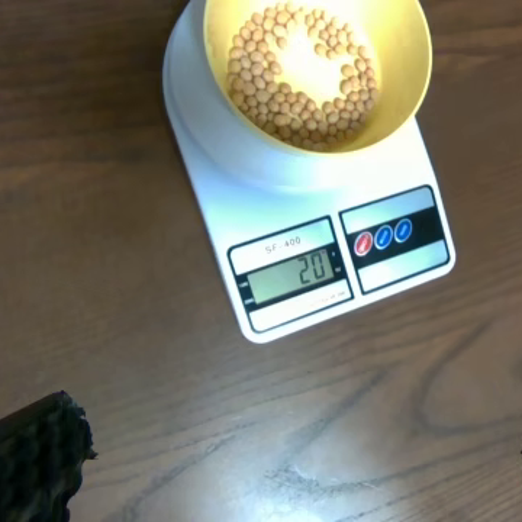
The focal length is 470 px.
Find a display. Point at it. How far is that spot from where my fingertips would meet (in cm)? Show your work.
Where the fingertips would meet: at (306, 428), depth ≈ 9.5 cm
Display: at (280, 280), depth ≈ 28.7 cm
Forward = object depth - fingertip depth = 28.7 - 9.5 = 19.2 cm
Right of the fingertips ≈ -1.8 cm
Down from the fingertips ≈ -2.2 cm
Straight-line distance = sqrt(forward^2 + right^2 + down^2) = sqrt(19.2^2 + (-1.8)^2 + (-2.2)^2) = 19.4 cm
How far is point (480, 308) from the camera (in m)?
0.338
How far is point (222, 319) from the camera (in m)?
0.296
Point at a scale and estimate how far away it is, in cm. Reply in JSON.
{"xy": [328, 245], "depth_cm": 29.4}
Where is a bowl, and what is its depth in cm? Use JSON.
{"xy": [389, 22], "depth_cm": 26.7}
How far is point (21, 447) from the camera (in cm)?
7.8
